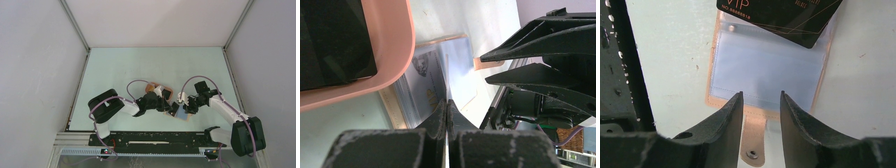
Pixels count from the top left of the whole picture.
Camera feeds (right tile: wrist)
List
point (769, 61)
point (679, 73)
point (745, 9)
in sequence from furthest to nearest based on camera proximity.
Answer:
1. point (679, 73)
2. point (769, 61)
3. point (745, 9)

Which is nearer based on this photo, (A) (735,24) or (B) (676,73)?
(A) (735,24)

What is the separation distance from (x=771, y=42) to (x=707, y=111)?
0.093m

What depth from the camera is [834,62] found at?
173 mm

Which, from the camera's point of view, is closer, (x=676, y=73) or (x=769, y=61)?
(x=769, y=61)

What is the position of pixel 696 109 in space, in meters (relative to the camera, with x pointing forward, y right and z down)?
(0.201, -0.051, 0.026)

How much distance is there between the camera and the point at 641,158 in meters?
0.033

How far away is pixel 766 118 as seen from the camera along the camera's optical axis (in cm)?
19.1

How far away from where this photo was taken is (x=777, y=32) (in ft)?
0.505

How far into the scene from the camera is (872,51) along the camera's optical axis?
0.167 metres

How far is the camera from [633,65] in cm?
19.6

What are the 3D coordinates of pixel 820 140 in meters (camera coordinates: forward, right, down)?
(0.066, 0.025, 0.019)

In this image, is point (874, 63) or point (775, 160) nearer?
point (874, 63)

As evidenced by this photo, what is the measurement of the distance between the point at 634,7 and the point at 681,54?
0.058 m

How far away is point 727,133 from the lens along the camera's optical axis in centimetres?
8.3

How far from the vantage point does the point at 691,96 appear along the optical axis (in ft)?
0.649

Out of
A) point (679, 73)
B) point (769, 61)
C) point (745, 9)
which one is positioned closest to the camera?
point (745, 9)

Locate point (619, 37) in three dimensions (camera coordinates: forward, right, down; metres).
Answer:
(0.188, -0.119, -0.043)

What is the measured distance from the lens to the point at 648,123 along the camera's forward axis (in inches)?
8.33

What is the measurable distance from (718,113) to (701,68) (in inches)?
3.75

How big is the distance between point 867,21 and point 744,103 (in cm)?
13.4

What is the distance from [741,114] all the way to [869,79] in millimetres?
125

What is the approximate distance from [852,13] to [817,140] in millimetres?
141
